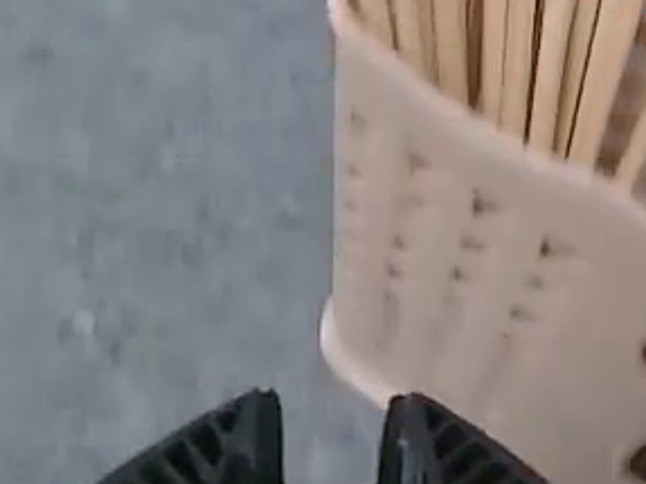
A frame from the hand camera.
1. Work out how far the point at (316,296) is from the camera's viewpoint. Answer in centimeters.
About 32.7 centimetres.
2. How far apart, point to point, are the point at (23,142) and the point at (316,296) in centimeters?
About 11.6 centimetres.
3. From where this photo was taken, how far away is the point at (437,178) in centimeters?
About 19.8 centimetres.
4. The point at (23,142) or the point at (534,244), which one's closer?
The point at (534,244).
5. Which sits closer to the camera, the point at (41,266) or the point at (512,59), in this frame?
The point at (512,59).
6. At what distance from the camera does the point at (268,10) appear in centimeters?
About 38.7 centimetres.
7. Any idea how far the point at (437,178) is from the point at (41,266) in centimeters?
About 17.5 centimetres.
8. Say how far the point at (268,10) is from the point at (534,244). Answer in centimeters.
About 22.2 centimetres.
